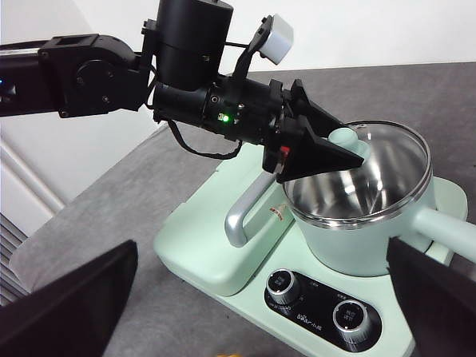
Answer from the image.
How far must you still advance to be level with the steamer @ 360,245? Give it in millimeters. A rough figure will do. 195
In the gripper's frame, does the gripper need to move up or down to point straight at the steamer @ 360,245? down
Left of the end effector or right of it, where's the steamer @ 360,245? right
